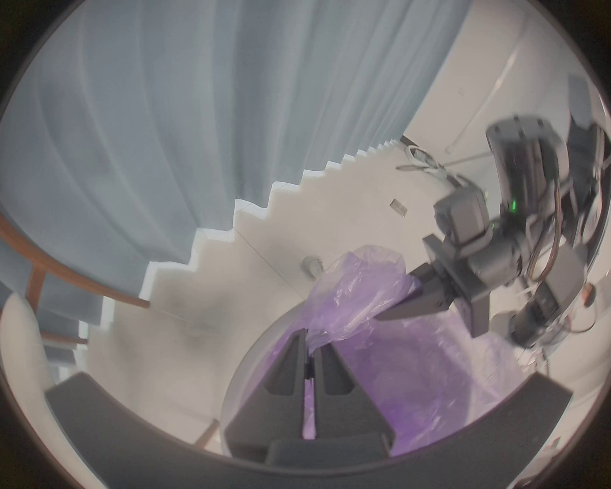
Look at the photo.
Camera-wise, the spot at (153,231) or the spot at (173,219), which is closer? spot at (153,231)
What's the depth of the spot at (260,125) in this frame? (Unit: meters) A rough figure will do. 0.36
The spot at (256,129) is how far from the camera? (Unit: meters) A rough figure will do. 0.37
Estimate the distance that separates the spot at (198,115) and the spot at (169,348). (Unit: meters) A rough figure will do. 0.59
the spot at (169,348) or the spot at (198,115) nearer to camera spot at (198,115)
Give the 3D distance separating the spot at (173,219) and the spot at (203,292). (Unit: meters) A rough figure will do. 0.24
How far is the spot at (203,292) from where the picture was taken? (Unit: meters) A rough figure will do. 0.46
